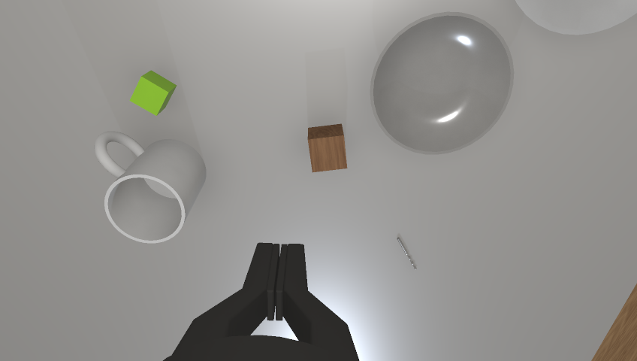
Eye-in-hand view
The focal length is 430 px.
Query: What depth would a depth sensor at the camera report for pixel <520, 286>? (in m) Tell me briefly.
Result: The camera is 0.527 m from pixel <520, 286>.
Query: Check if the cube at <327, 147> is closer to camera than pixel <47, 204>. Write 1 for yes and 0 for no.
Result: 1
Query: The cube at <327, 147> and the block at <152, 92>: distance? (in m) Tell me briefly.
Result: Just about 0.167 m.
Query: Please tell me the depth of pixel <626, 335> as seen from the camera. (in m) Tell me briefly.
Result: 1.605 m or so.
Query: Let me check the distance from the mug at <149, 198> to the bowl at <442, 83>. (in m) Tell me briefly.
Result: About 0.316 m apart.
Query: How long would a straight line from pixel <47, 204> to pixel <626, 335> be? (in m) Tell me briefly.
Result: About 1.921 m.
Query: Estimate depth: the block at <152, 92>. (in m) Tell me briefly.
Result: 0.390 m.
